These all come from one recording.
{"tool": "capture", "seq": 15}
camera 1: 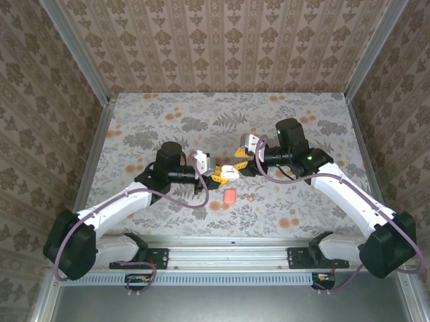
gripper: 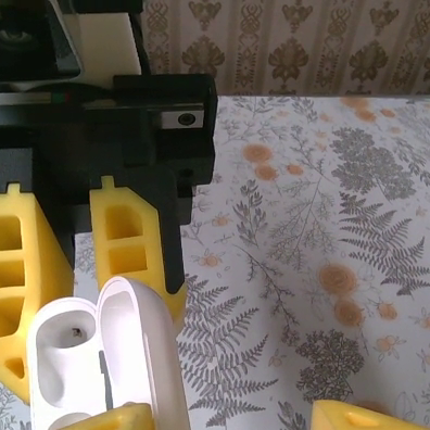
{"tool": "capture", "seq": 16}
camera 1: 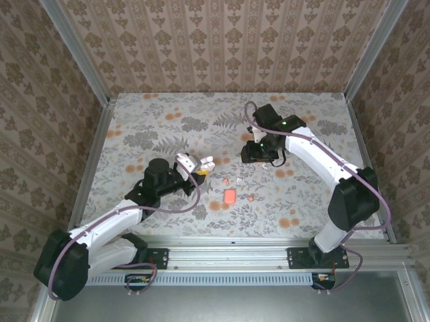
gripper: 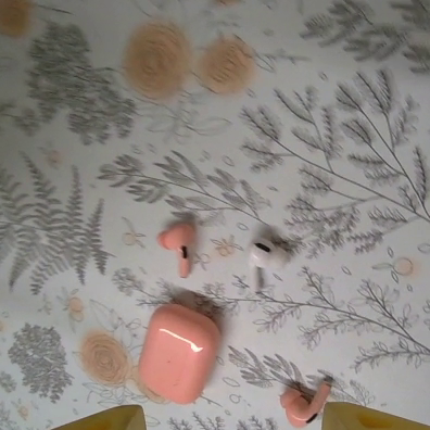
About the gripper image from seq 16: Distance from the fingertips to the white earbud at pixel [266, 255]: 13.8 centimetres.
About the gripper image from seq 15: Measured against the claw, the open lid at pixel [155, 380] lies left.
